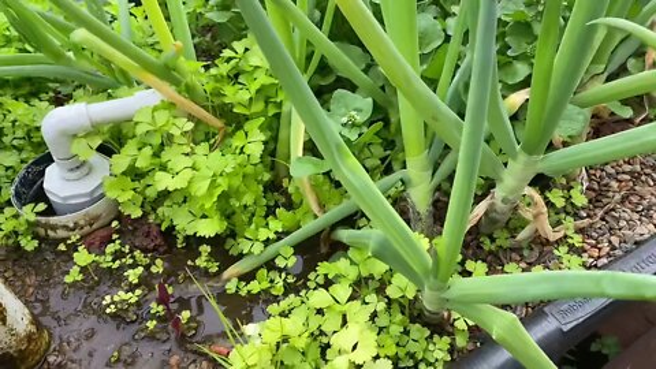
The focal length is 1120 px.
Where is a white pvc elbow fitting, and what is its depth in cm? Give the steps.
Pixel: (67, 166)
Edge pixels: (52, 205), (138, 92)
Size in the image = sqrt((138 - 52)^2 + (205 - 92)^2) = 142 px
Physical size: about 15.4 cm
Distance from the camera = focal length * physical size / size in the image = 1120 * 15.4 / 142 = 121.5 cm
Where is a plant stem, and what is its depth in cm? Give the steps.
Pixel: (305, 231)
Edge pixels: (220, 280), (403, 174)
Size in the image = sqrt((403 - 220)^2 + (280 - 174)^2) = 211 px
Physical size: about 21.2 cm
Distance from the camera = focal length * physical size / size in the image = 1120 * 21.2 / 211 = 112.5 cm
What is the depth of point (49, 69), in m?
1.201
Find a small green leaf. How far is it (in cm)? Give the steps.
Pixel: (573, 122)
Edge pixels: (558, 135), (585, 110)
Size in the image = sqrt((585 - 558)^2 + (135 - 110)^2) = 37 px
Physical size: about 3.7 cm
Distance from the camera = focal length * physical size / size in the image = 1120 * 3.7 / 37 = 112.0 cm
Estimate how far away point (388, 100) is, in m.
1.188
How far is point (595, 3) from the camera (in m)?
0.914
